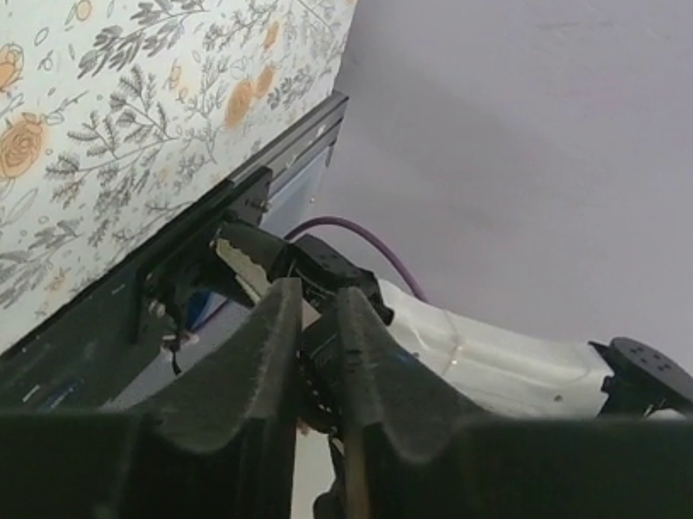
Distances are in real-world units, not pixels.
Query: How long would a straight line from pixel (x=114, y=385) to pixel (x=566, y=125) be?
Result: around 49.0 centimeters
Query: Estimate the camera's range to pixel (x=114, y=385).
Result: around 48.9 centimeters
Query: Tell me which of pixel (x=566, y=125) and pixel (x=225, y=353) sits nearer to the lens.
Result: pixel (x=225, y=353)
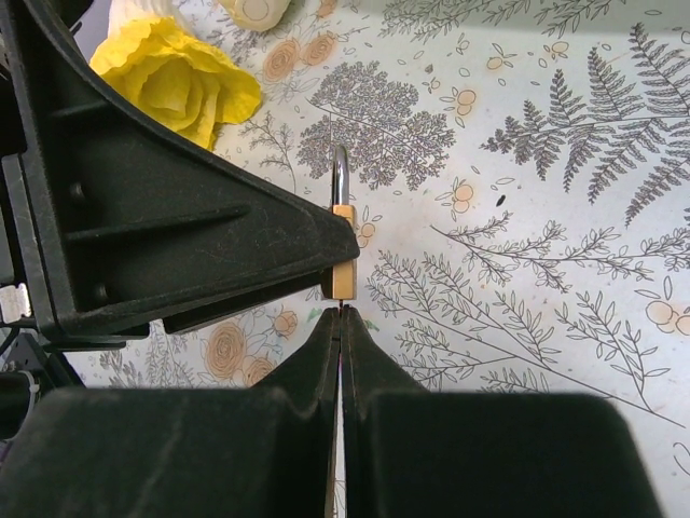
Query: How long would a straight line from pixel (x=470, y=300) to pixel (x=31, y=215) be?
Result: around 18.1 centimeters
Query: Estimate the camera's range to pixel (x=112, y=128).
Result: around 12.4 centimeters
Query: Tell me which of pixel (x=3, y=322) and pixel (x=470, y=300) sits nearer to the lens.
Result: pixel (x=3, y=322)
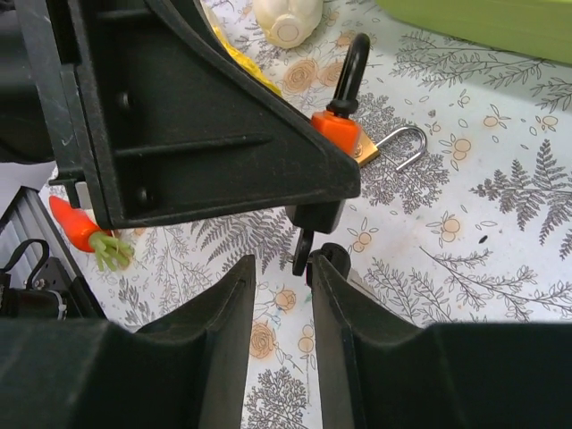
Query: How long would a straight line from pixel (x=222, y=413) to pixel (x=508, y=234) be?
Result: around 21.2 centimeters
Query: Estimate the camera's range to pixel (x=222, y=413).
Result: around 7.4 centimeters
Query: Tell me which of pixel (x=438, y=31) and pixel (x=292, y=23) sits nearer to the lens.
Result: pixel (x=438, y=31)
